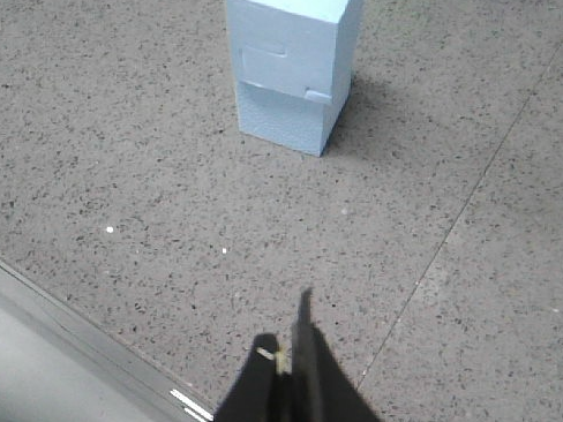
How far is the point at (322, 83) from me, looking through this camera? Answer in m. Roughly 0.318 meters.
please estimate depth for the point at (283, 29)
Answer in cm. Roughly 29.4 centimeters.
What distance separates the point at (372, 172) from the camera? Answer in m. Roughly 0.376 meters.
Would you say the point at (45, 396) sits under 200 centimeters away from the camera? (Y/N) Y.
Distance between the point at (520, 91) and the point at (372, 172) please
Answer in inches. Roughly 5.2 inches.
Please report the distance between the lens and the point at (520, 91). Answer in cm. Roughly 41.2 centimeters.
